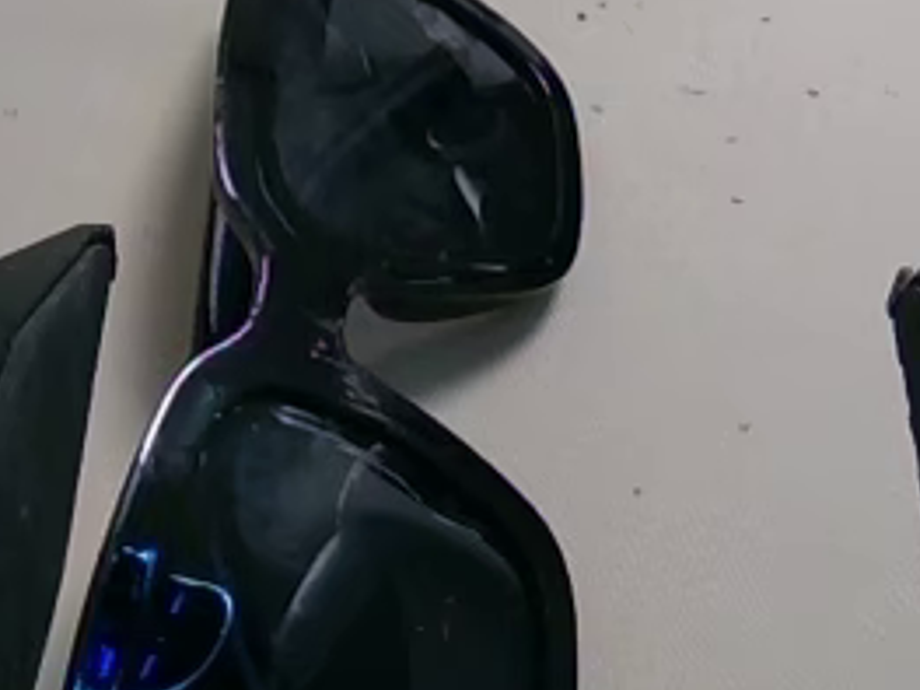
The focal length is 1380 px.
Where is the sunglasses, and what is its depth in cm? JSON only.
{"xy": [383, 436], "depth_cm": 14.7}
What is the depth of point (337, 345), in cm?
15.2
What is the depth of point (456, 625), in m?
0.140
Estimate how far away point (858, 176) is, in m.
0.198
